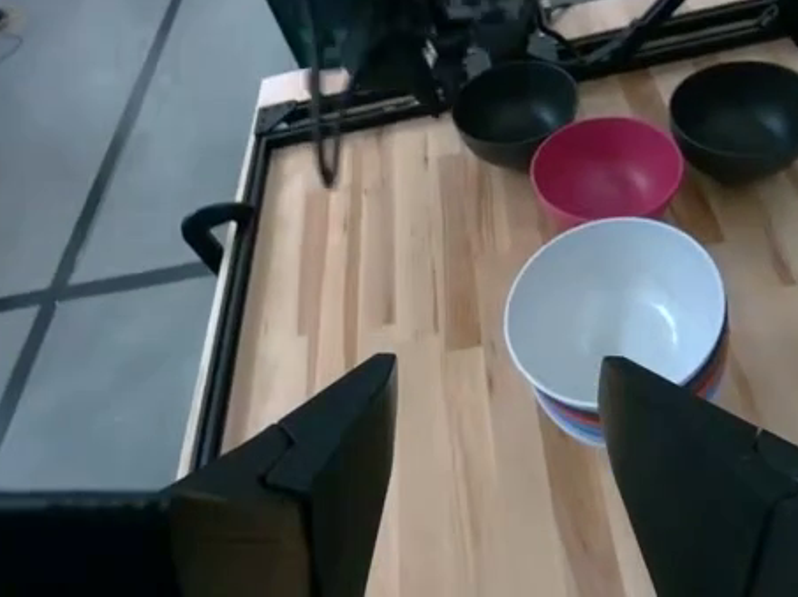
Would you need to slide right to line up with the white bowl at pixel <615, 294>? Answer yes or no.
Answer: yes
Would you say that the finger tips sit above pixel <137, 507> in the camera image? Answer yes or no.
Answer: yes
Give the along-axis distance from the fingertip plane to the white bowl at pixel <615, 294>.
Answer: about 0.322 meters
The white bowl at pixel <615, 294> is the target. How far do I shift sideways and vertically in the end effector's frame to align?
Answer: right 0.113 meters, down 0.105 meters
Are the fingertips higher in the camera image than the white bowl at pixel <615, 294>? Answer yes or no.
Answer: no
